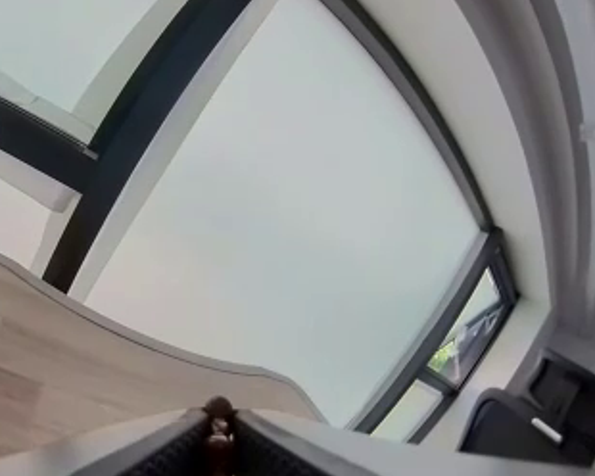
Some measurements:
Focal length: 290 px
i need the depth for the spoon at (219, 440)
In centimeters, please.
About 8.1 cm.
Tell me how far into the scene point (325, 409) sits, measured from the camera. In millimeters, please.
About 1348 mm.
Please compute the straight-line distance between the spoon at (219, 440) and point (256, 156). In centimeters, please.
About 83.2 cm.
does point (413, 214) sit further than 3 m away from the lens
No.
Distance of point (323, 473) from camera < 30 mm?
No.
